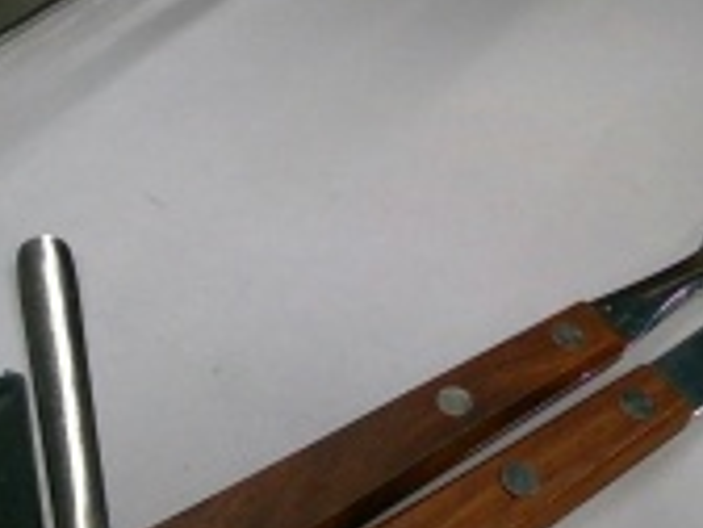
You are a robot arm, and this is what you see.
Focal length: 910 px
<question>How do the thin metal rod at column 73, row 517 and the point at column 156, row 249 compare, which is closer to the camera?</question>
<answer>The thin metal rod at column 73, row 517</answer>
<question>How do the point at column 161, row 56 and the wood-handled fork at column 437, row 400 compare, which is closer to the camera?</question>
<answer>The wood-handled fork at column 437, row 400</answer>
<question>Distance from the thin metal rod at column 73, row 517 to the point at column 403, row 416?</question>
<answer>55 millimetres</answer>
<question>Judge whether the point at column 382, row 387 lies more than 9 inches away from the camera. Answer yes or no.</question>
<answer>No</answer>
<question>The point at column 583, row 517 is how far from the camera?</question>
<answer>149 millimetres</answer>
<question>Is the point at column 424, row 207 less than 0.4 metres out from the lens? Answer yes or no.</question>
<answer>Yes</answer>
